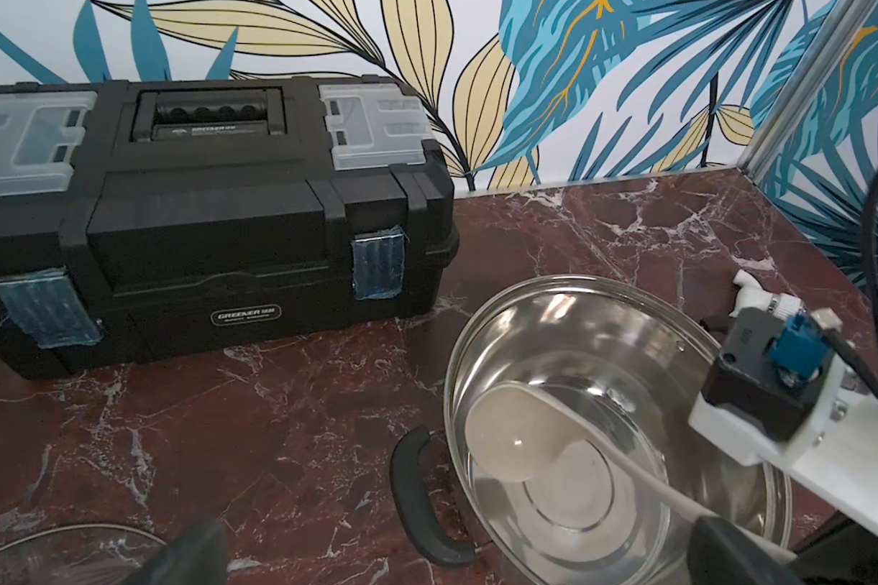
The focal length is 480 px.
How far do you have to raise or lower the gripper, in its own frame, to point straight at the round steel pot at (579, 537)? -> down 12 in
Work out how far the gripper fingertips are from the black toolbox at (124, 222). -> around 14 in
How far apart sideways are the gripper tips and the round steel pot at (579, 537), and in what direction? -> right 4 in
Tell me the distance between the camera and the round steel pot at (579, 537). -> around 16 in
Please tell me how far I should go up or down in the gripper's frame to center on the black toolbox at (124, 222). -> down 2 in
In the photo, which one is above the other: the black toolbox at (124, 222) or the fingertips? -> the black toolbox at (124, 222)
